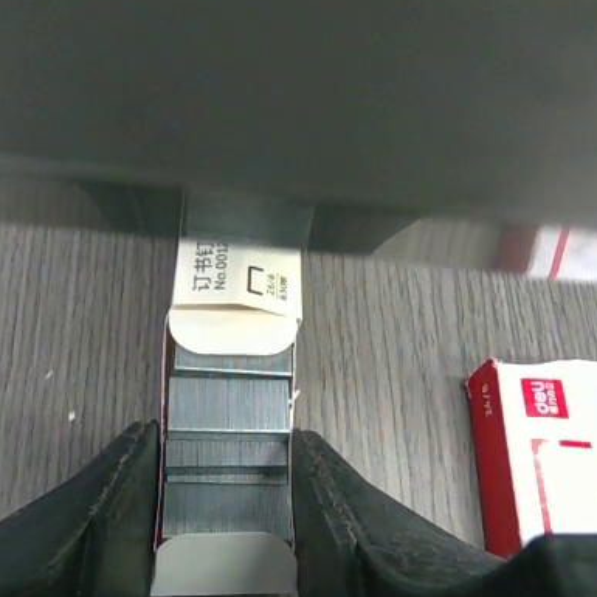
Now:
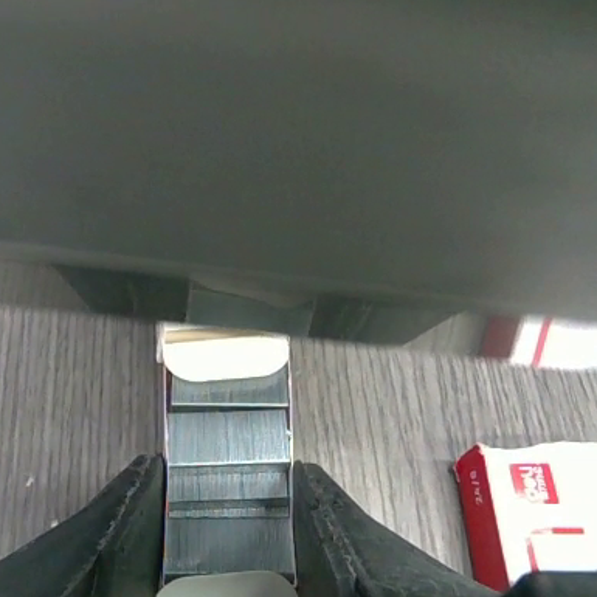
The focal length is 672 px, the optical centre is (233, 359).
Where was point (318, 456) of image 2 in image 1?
[332, 369]
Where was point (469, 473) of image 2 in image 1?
[480, 387]
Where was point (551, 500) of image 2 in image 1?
[560, 414]
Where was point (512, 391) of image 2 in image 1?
[528, 314]
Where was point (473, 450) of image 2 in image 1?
[486, 364]
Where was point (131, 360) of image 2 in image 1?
[152, 265]
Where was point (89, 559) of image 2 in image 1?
on the gripper
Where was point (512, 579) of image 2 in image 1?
on the gripper
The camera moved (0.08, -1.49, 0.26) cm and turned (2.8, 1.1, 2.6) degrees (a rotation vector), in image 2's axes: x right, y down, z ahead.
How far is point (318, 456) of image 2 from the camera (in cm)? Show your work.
Same point in image 1: (332, 369)
Lens distortion: small
Corrected for the turn = (332, 369) rotated by (-2.8, -1.1, -2.6) degrees = (320, 398)
Parallax in y = 398 - 456 = -58 px
Pixels from centre = 398 - 359 = 39 px
Depth = (focal length · move down - pixels from centre · move ahead) / parallax = (672 · (-1.49) - 39 · 0.26) / (-58) = (-1001.28 - 10.14) / (-58) = -1011.42 / (-58) = 17.4 cm
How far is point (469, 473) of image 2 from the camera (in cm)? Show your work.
Same point in image 1: (480, 387)
Lens distortion: small
Corrected for the turn = (480, 387) rotated by (-2.8, -1.1, -2.6) degrees = (468, 409)
Parallax in y = 409 - 473 = -64 px
Pixels from centre = 409 - 359 = 50 px
Depth = (focal length · move down - pixels from centre · move ahead) / parallax = (672 · (-1.49) - 50 · 0.26) / (-64) = (-1001.28 - 13) / (-64) = -1014.28 / (-64) = 15.8 cm
